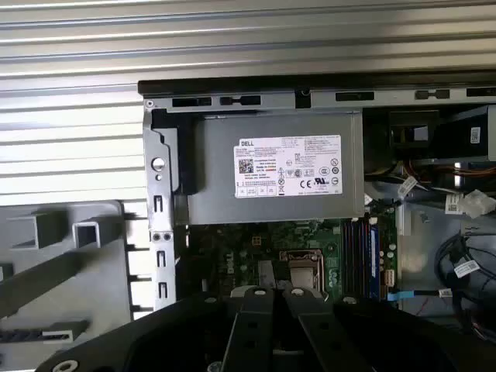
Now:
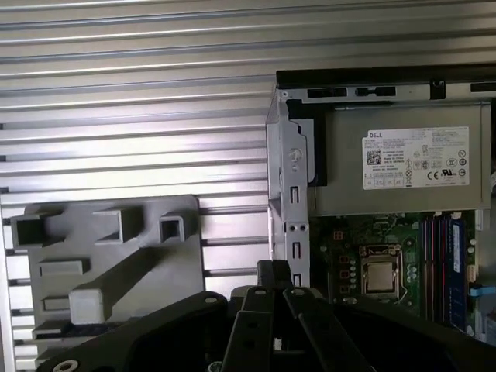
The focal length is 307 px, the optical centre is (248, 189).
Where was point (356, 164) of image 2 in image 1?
[228, 173]
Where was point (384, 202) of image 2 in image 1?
[257, 211]
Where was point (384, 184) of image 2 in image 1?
[256, 192]
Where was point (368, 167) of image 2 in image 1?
[240, 176]
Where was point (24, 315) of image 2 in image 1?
out of view
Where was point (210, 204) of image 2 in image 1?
[135, 209]
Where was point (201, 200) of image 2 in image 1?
[126, 205]
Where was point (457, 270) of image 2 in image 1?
[374, 275]
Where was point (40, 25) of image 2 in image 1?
out of view
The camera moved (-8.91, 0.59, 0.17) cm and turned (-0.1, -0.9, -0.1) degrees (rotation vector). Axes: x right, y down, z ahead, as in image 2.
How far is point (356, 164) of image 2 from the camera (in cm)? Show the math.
Same point in image 1: (228, 173)
Lens distortion: small
With the camera's turn undone = (228, 173) rotated by (0.1, 0.9, 0.1) degrees = (233, 172)
Parallax in x = 233 - 356 = -123 px
Pixels from centre = 233 - 248 = -15 px
Depth = (focal length * move right - pixels from centre * move ahead) / parallax = (307 * (-8.91) - (-15) * 0.17) / (-123) = (-2735.37 - (-2.55)) / (-123) = -2732.82 / (-123) = 22.2 cm
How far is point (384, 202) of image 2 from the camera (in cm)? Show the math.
Same point in image 1: (257, 211)
Lens distortion: small
With the camera's turn undone = (257, 211) rotated by (0.1, 0.9, 0.1) degrees = (262, 210)
Parallax in x = 262 - 384 = -122 px
Pixels from centre = 262 - 248 = 14 px
Depth = (focal length * move right - pixels from centre * move ahead) / parallax = (307 * (-8.91) - 14 * 0.17) / (-122) = (-2735.37 - 2.38) / (-122) = -2737.75 / (-122) = 22.4 cm
